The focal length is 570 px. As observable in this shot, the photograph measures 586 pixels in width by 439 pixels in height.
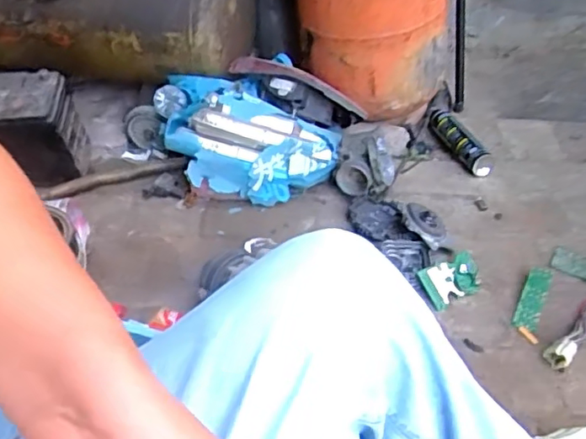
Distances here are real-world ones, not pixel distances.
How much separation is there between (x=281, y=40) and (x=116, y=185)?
563mm

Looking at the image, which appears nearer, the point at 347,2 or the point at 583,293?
the point at 583,293

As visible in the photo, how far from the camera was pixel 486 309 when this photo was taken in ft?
2.948

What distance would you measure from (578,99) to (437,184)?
458 mm

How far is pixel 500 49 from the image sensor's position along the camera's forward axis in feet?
4.826

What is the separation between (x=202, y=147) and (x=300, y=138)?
188mm

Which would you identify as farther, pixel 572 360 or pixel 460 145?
pixel 460 145

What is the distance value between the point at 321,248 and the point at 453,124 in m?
0.886

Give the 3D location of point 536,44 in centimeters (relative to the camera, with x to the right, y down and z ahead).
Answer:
(62.3, -44.7, 145.9)

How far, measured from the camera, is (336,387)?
1.158 feet

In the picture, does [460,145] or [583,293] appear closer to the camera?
[583,293]

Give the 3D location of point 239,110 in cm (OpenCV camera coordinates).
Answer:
(-10.3, -21.1, 110.5)

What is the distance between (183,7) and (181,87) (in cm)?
15.2

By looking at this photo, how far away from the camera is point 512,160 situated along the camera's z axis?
3.854 ft

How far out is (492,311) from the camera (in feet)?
2.936

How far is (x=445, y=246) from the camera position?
38.54 inches

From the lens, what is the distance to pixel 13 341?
232 millimetres

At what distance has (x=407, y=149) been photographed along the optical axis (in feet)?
4.034

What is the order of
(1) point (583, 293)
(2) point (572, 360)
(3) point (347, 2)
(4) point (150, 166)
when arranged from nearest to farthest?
(2) point (572, 360), (1) point (583, 293), (3) point (347, 2), (4) point (150, 166)

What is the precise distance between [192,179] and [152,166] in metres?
0.155

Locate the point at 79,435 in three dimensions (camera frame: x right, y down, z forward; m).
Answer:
(-0.081, 0.082, 0.216)

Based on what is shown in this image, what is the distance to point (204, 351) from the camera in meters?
0.359

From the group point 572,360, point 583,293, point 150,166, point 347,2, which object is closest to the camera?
point 572,360
